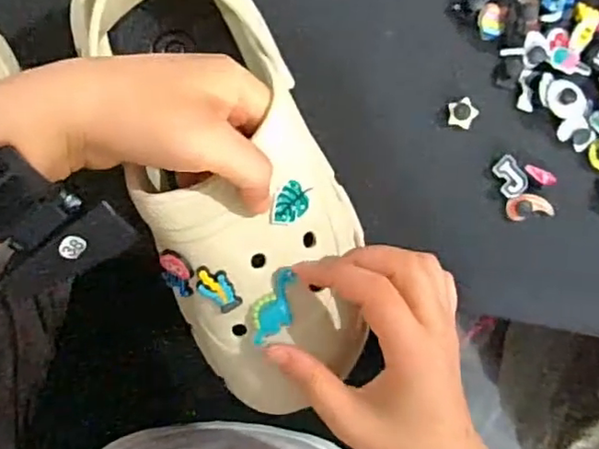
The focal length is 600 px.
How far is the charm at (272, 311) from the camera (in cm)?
32.5
